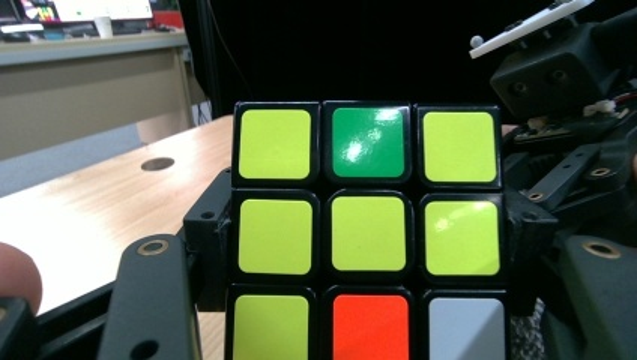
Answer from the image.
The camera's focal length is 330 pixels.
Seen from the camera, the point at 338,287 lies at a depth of 0.073 m.
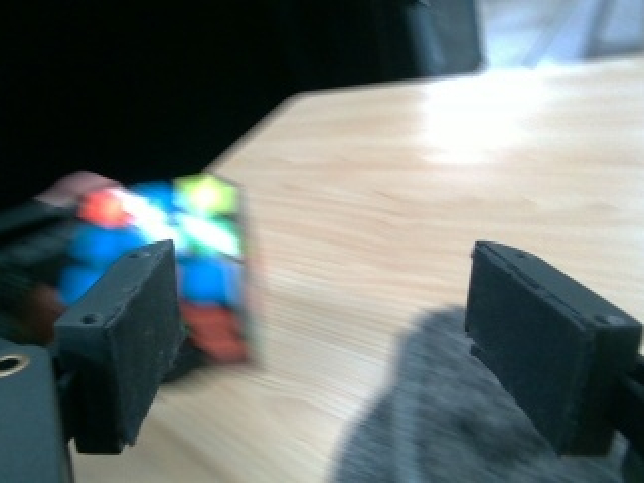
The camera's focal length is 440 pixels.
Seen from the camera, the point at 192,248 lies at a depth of 0.152 m.
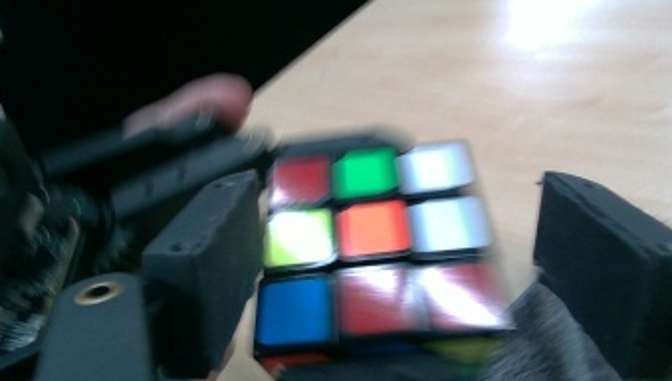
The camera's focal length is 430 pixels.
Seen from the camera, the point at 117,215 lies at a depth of 0.122 m.
